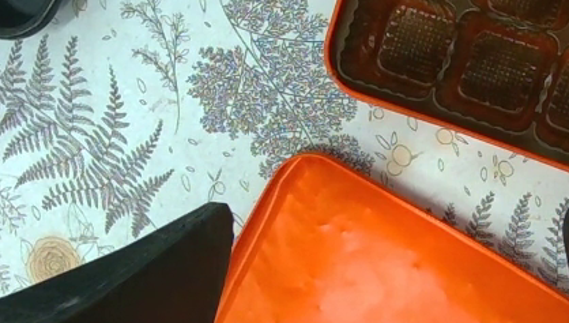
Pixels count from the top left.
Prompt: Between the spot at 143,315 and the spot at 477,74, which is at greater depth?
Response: spot at 477,74

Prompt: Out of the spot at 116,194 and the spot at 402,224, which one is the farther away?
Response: spot at 116,194

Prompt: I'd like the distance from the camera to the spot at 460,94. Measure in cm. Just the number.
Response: 27.0

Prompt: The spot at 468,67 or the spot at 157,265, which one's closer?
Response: spot at 157,265

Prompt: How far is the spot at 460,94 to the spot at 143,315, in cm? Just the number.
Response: 20.4

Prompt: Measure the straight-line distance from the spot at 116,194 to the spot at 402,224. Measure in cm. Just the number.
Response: 17.1

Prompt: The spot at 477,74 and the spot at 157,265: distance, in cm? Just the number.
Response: 20.2

